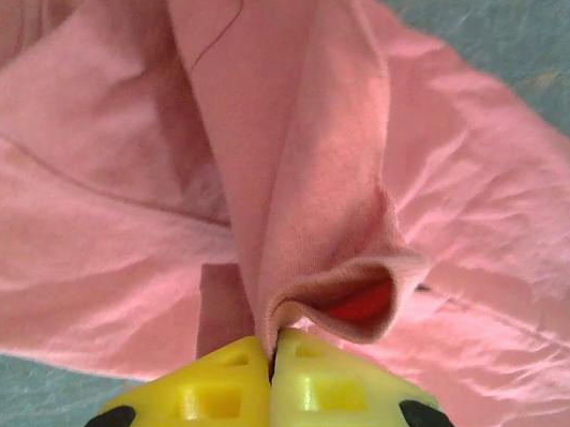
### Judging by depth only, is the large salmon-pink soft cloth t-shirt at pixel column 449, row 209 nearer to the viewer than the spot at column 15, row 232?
Nope.

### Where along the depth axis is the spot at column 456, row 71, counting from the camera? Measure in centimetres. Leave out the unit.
25.8

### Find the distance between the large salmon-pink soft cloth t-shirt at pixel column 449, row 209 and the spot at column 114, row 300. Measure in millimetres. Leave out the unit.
216

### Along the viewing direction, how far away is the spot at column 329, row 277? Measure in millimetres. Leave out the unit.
108

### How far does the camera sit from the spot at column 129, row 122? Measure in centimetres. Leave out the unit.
20.3

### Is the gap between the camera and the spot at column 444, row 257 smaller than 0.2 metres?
Nope.

